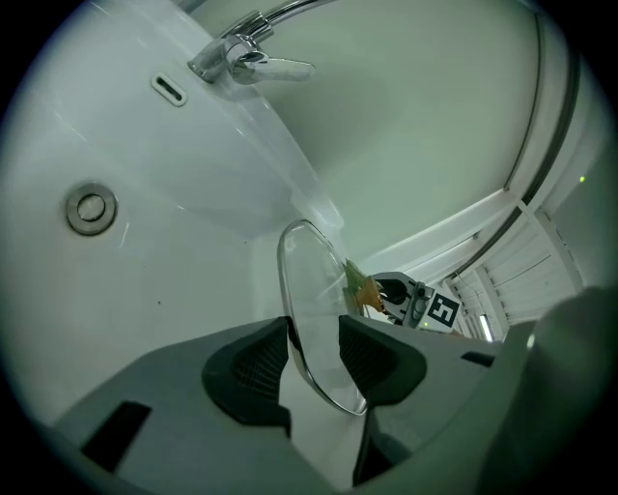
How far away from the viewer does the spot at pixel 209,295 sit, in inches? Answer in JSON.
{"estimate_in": 6.7}

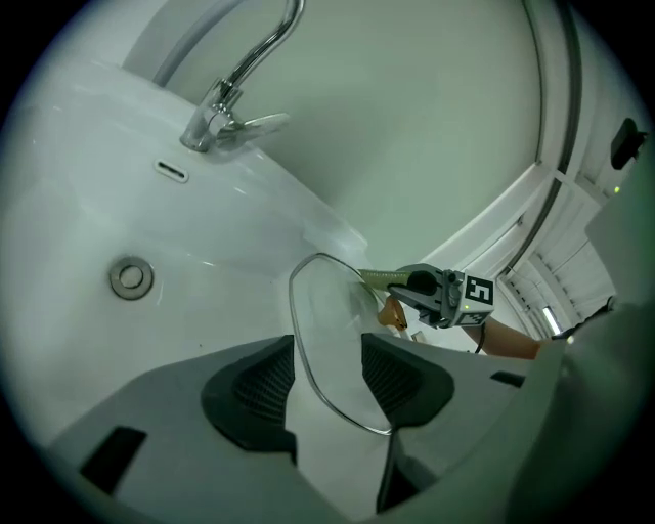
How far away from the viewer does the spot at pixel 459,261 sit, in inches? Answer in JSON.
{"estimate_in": 38.9}

